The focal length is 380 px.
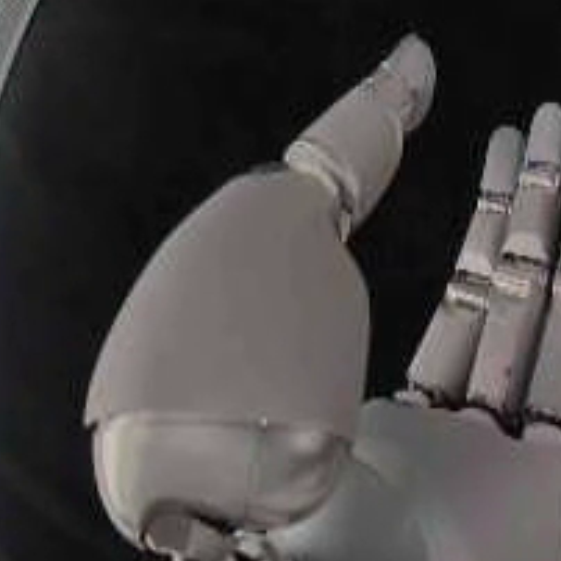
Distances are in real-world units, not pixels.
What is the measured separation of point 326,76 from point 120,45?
0.651 meters

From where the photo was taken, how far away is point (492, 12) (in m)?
0.618

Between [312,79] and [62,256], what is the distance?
0.696 metres

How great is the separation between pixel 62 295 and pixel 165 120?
417mm

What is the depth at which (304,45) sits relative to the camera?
76.4 cm

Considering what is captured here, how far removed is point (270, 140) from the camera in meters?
0.747

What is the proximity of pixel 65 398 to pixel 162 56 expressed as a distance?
695 millimetres

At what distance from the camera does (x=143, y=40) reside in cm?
95.2

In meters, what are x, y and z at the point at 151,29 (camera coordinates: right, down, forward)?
(-0.391, -0.533, 0.950)

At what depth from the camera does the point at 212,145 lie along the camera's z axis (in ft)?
2.606

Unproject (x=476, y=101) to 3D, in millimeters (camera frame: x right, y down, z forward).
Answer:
(357, -262, 597)

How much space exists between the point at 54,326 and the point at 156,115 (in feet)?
1.556

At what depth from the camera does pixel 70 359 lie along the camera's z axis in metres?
0.827

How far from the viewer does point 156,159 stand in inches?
33.11

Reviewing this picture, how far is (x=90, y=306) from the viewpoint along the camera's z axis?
0.833 m

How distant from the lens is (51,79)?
1.067 m

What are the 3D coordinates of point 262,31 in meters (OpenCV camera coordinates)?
(-0.060, -0.457, 0.812)

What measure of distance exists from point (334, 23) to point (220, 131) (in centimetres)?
31.7
